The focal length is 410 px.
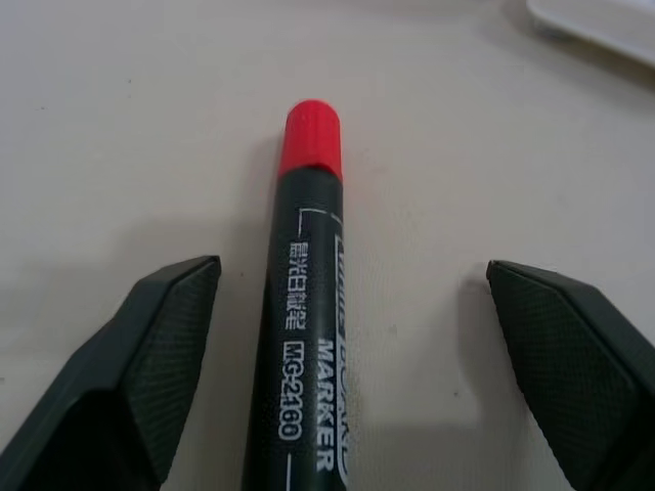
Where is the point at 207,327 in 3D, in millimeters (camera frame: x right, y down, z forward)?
(-26, 18, 90)

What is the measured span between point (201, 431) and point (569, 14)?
19.4 cm

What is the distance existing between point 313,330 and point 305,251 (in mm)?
18

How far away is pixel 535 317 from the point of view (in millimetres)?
81

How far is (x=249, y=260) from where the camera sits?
0.108 meters

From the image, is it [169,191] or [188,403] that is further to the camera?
[169,191]

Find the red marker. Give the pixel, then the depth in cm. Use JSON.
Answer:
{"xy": [307, 339], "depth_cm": 7.8}

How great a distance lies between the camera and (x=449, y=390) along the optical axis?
0.091 meters

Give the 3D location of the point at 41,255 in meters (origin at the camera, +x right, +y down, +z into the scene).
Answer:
(-0.074, 0.003, 0.104)

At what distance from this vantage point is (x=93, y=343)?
0.061m

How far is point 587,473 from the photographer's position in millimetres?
65

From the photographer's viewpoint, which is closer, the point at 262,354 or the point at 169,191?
the point at 262,354

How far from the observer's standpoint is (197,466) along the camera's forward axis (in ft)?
0.269

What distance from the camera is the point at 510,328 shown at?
0.086 metres

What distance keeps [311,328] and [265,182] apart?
0.057 meters

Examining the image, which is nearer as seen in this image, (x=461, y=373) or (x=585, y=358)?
(x=585, y=358)

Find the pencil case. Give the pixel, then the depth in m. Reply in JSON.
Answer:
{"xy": [603, 25], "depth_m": 0.153}

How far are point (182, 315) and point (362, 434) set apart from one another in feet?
0.150

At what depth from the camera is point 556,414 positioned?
0.074 metres
